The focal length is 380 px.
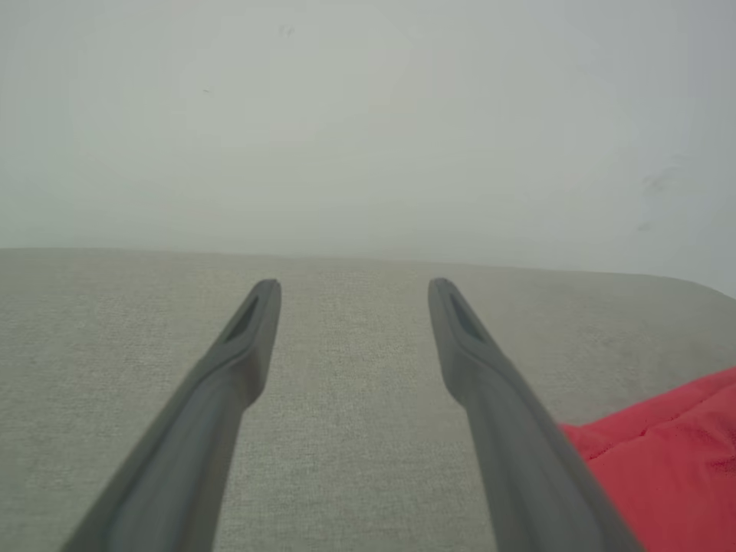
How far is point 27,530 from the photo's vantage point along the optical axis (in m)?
0.171

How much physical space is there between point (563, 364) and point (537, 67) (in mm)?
489

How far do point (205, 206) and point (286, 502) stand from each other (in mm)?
516

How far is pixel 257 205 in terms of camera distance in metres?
0.616

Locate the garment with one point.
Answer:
(705, 460)

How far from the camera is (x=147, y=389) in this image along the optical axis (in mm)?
249

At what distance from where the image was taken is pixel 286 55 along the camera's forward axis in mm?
517

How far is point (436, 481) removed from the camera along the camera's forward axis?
8.84 inches

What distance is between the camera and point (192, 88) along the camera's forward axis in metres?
0.518

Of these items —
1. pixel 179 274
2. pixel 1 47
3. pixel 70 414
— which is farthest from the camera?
pixel 1 47

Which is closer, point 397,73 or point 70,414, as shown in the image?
point 70,414

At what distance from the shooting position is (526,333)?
0.368 metres

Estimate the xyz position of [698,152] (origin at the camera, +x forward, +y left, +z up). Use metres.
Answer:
(0.704, -0.644, 0.241)

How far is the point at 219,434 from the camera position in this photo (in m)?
0.067

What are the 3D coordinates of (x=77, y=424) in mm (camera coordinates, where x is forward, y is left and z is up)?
(221, 173, -88)

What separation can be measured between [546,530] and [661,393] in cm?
35.2

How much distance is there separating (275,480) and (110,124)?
55.8cm

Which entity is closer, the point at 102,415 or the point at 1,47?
the point at 102,415
